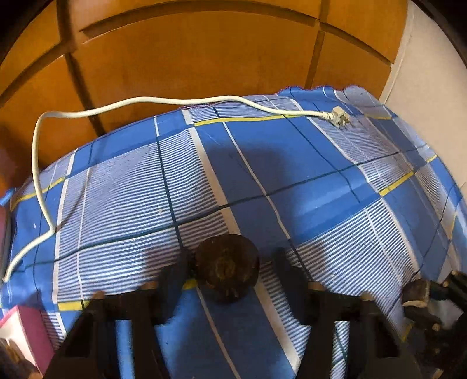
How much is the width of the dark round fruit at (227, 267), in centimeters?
3.9 centimeters
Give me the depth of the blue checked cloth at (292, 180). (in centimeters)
16.1 centimeters
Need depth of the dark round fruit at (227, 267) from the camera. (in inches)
3.9 inches
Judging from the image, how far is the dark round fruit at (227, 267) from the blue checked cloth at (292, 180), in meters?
0.103 meters
